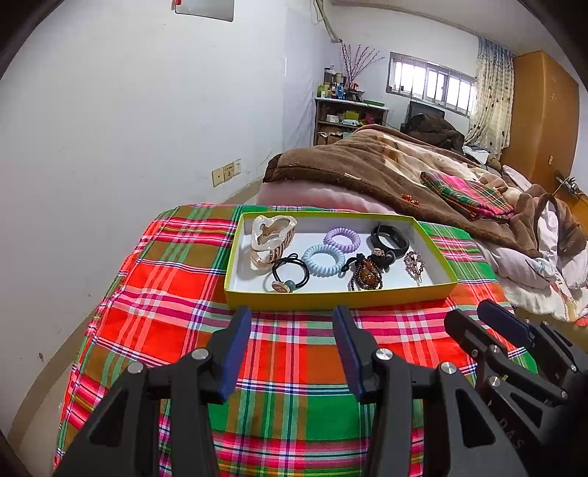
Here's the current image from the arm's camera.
**Question:** camera to the yellow-green box near (331, 299) longer than camera to the shelf near (346, 117)?
A. No
B. Yes
**Answer:** A. No

**Question:** camera to the brown blanket near (386, 165) longer than camera to the plaid-covered table near (294, 367)?
A. No
B. Yes
**Answer:** B. Yes

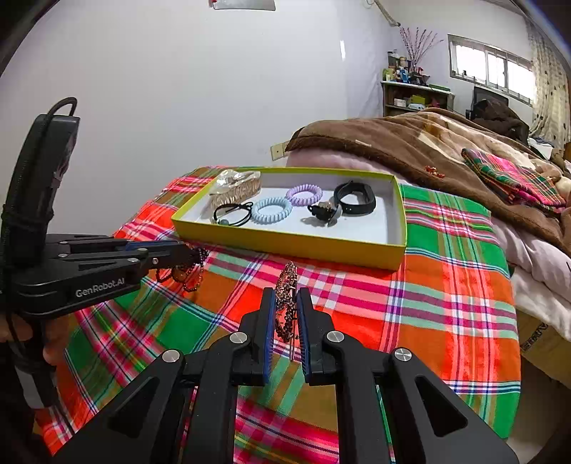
**Question:** camera to the rhinestone hair clip near (285, 303) longer than camera to the spot at (417, 209)?
A. No
B. Yes
**Answer:** A. No

**Question:** camera to the spot at (423, 141) longer than camera to the yellow-green tray near (285, 243)?
A. No
B. Yes
**Answer:** B. Yes

